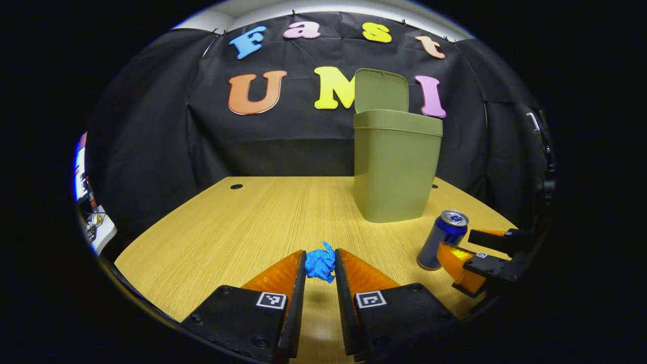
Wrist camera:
Range to the light wooden desktop at (x=227, y=227)? A rough figure will do.
=> 13 in
What's the camera's distance to the olive-green plastic bin at (x=397, y=166)? A rough figure will do.
=> 12 in
Along the camera's viewing axis, how much farther is the point at (x=290, y=132) than the point at (x=205, y=271)? A rough figure will do.
=> 19 in
How far into the scene is the point at (x=206, y=270), counting from the camera? A rough figure will do.
=> 8 in
Estimate the real-world distance between the olive-green plastic bin at (x=397, y=166) and the light wooden desktop at (x=227, y=227). A rough figure will do.
=> 16 in
